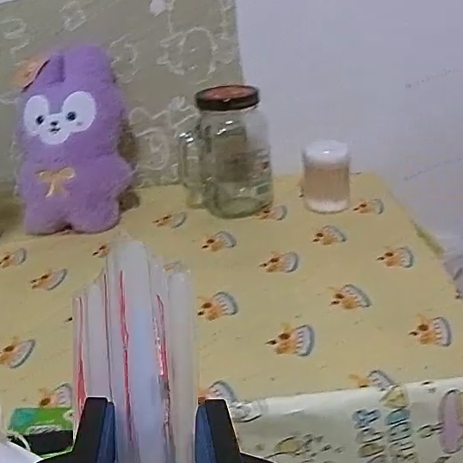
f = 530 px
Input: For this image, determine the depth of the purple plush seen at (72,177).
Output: 58.8 cm.
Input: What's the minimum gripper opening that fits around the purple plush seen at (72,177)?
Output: 11.7 cm.
